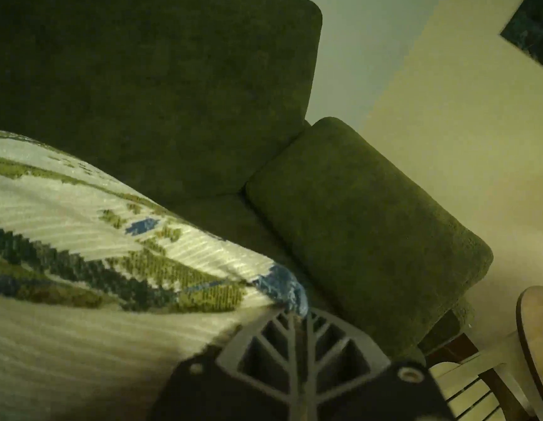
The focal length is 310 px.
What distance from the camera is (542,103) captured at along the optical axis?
0.997 metres

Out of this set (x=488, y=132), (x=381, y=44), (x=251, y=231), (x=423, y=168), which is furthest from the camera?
(x=423, y=168)

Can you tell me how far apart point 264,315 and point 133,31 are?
0.517m

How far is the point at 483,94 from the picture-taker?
3.877ft

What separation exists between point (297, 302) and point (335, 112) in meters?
1.508

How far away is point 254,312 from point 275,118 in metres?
0.616

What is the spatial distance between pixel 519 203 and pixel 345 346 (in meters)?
1.467

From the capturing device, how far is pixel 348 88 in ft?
4.625

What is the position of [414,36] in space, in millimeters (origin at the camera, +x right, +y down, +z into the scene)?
(670, -844, 1343)

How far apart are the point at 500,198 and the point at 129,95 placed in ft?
4.686

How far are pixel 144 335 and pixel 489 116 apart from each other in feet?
5.039

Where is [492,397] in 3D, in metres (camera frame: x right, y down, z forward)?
(0.920, 0.784, 1.040)

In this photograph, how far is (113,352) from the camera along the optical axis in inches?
3.29

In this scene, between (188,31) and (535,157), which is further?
(535,157)

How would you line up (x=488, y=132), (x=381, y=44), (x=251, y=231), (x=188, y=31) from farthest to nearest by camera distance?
(x=381, y=44), (x=488, y=132), (x=251, y=231), (x=188, y=31)

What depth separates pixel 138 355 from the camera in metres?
0.086

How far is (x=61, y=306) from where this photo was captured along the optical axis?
3.17 inches

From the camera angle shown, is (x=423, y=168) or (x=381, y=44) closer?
(x=381, y=44)

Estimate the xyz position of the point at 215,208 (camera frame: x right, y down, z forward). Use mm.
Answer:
(-125, -5, 693)

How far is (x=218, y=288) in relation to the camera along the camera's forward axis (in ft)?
0.354

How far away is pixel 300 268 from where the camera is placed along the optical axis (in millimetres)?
624

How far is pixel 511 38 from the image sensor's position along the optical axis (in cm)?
104.0

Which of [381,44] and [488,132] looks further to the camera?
[381,44]
